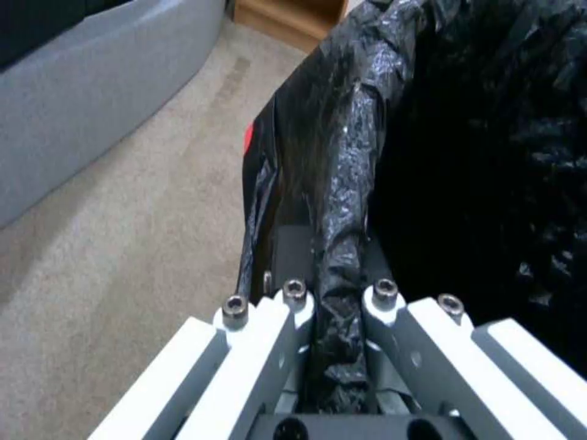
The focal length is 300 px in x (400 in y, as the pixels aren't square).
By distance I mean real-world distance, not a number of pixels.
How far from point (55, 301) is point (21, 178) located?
0.511 feet

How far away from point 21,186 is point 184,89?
43.1 centimetres

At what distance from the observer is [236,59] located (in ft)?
3.197

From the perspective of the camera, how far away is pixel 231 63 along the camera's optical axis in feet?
3.115

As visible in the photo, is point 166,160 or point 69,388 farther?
point 166,160

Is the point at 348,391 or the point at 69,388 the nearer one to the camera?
the point at 348,391

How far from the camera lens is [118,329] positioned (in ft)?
1.413

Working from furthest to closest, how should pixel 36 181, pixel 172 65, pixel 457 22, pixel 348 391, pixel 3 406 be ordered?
pixel 172 65 → pixel 36 181 → pixel 3 406 → pixel 457 22 → pixel 348 391

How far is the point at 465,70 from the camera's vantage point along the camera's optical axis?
0.160 m

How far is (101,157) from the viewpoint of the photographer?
23.40 inches

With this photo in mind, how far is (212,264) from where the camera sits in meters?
0.534

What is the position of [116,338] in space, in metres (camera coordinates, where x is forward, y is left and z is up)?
(0.424, 0.257, -0.128)

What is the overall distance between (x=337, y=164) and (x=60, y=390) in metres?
0.449

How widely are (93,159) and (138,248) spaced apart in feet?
0.618

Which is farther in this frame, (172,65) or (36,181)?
(172,65)

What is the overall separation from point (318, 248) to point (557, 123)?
158 millimetres

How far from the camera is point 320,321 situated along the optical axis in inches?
3.59

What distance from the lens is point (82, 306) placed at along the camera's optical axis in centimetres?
43.4

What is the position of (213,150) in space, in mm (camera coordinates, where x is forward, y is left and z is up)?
(704, 193, 122)

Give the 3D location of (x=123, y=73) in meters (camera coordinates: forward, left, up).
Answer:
(0.576, 0.335, 0.213)

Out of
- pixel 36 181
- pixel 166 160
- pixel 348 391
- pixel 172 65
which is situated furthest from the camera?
pixel 172 65

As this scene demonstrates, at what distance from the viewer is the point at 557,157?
0.170 meters

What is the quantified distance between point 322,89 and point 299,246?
0.054 metres
